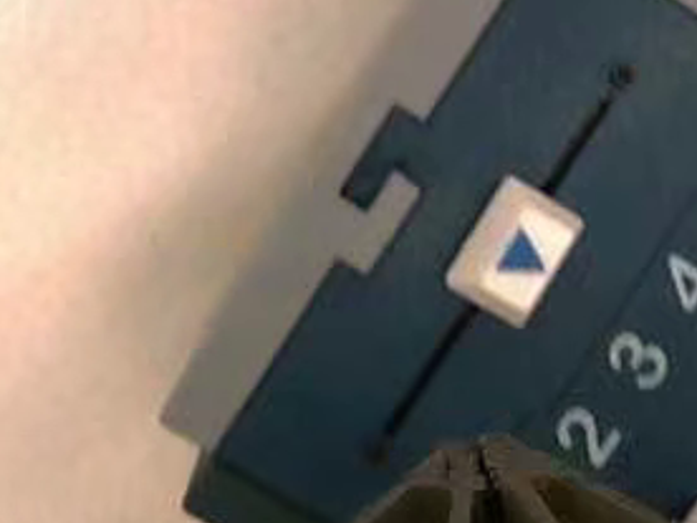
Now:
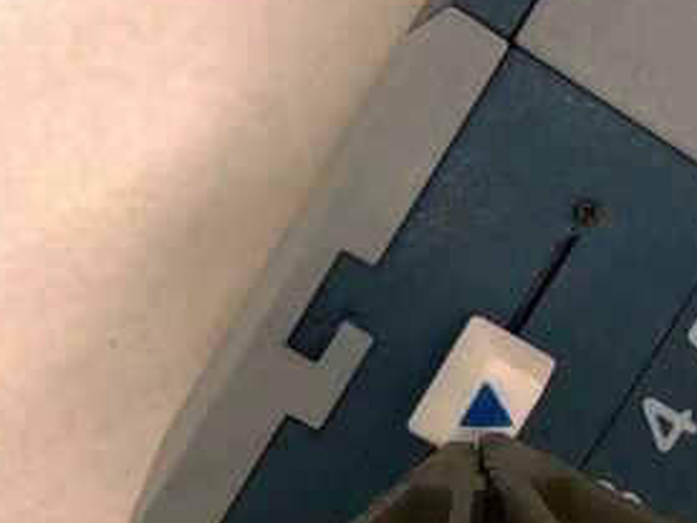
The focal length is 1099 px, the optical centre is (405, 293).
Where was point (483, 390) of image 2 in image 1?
[519, 237]
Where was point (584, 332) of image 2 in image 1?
[615, 190]
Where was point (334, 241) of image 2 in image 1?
[388, 95]
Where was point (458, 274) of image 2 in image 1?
[500, 131]
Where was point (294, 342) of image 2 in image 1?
[346, 191]
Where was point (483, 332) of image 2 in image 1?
[518, 190]
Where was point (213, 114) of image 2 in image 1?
[257, 25]
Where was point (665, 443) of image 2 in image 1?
[689, 301]
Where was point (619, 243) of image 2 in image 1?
[651, 109]
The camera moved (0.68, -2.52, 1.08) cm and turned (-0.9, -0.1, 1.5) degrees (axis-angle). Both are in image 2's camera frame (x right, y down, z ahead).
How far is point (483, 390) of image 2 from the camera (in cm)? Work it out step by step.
In image 1: (519, 237)
Lens distortion: small
With the camera's turn undone = (519, 237) rotated by (0.9, 0.1, -1.5) degrees = (519, 217)
Shift in y = 217 - 390 = -173 px
Pixels from centre = 217 - 293 = -76 px
Depth = (focal length × move down - pixels from centre × move ahead) / shift = (1099 × (-2.52) - (-76) × 1.08) / (-173) = (-2769.48 - (-82.08)) / (-173) = -2687.4 / (-173) = 15.5 cm
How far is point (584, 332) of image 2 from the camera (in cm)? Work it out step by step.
In image 1: (615, 190)
Lens distortion: small
With the camera's turn undone = (615, 190) rotated by (0.9, 0.1, -1.5) degrees = (614, 167)
Shift in y = 167 - 332 = -165 px
Pixels from centre = 167 - 293 = -126 px
Depth = (focal length × move down - pixels from centre × move ahead) / shift = (1099 × (-2.52) - (-126) × 1.08) / (-165) = (-2769.48 - (-136.08)) / (-165) = -2633.4 / (-165) = 16.0 cm
